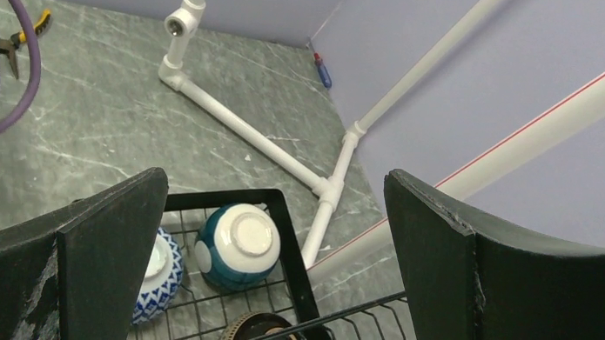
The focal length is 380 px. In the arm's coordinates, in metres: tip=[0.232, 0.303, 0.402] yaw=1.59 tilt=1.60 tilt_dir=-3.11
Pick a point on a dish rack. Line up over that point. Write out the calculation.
Dish rack: pixel (205, 309)
Where the gripper would land: below the picture
Error right in the picture: about 0.099 m
Error up in the picture: about 0.064 m
Picture right, in the arm's axes = (cos(yaw), sin(yaw)) = (cos(1.59), sin(1.59)) = (-0.019, 1.000)
Picture up, in the arm's axes = (-sin(yaw), cos(yaw)) = (-1.000, -0.019)
Move = error right * picture right + error up * picture up = 0.099 * (-0.019, 1.000) + 0.064 * (-1.000, -0.019) = (-0.066, 0.098) m
New position = tip + move = (0.232, 0.303) + (-0.066, 0.098) = (0.166, 0.401) m
Length of the move = sqrt((-0.066)^2 + 0.098^2) = 0.118 m
Already lined up (within 0.02 m)? 0.118 >= 0.02, so no
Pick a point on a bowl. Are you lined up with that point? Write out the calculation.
Bowl: pixel (238, 237)
Where the gripper would land: below the picture
Error right in the picture: about 0.101 m
Error up in the picture: about 0.126 m
Picture right, in the arm's axes = (cos(yaw), sin(yaw)) = (cos(1.59), sin(1.59)) = (-0.019, 1.000)
Picture up, in the arm's axes = (-sin(yaw), cos(yaw)) = (-1.000, -0.019)
Move = error right * picture right + error up * picture up = 0.101 * (-0.019, 1.000) + 0.126 * (-1.000, -0.019) = (-0.128, 0.099) m
New position = tip + move = (0.232, 0.303) + (-0.128, 0.099) = (0.104, 0.402) m
Length of the move = sqrt((-0.128)^2 + 0.099^2) = 0.162 m
Lined up (within 0.02 m)? 0.162 >= 0.02, so no
